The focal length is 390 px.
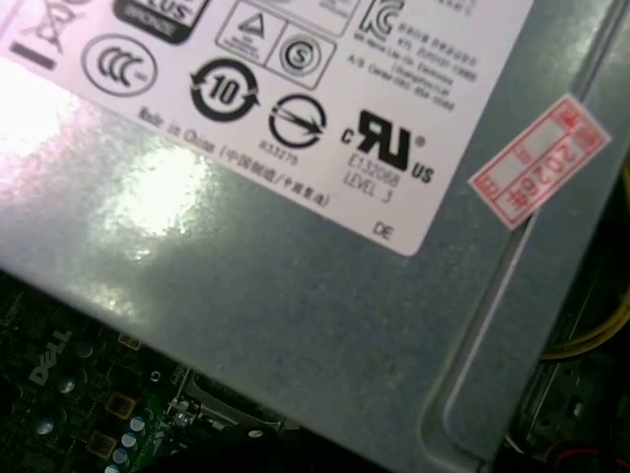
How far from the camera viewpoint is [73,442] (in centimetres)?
17.1

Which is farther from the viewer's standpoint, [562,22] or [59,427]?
[59,427]

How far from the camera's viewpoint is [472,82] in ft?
0.135

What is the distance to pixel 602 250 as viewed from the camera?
0.194 meters

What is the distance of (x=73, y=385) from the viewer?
6.80 inches

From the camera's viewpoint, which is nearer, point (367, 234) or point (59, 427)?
point (367, 234)

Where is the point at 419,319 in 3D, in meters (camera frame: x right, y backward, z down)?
(0.011, -0.039, 0.008)

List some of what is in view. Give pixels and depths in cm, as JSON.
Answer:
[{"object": "small red sticker", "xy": [538, 164], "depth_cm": 4.1}, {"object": "grey power supply box", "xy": [295, 297], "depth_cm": 3.9}]

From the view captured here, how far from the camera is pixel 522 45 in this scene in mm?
42

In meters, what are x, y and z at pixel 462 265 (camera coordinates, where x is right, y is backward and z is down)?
(0.015, -0.040, 0.002)

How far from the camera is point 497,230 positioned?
0.131 feet

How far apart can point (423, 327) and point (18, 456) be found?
21.1 cm

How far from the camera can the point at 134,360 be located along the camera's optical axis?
175mm

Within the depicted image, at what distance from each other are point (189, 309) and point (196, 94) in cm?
2.2

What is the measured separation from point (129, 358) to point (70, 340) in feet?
0.093

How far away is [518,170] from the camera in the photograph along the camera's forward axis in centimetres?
4.1

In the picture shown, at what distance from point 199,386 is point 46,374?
0.069 meters
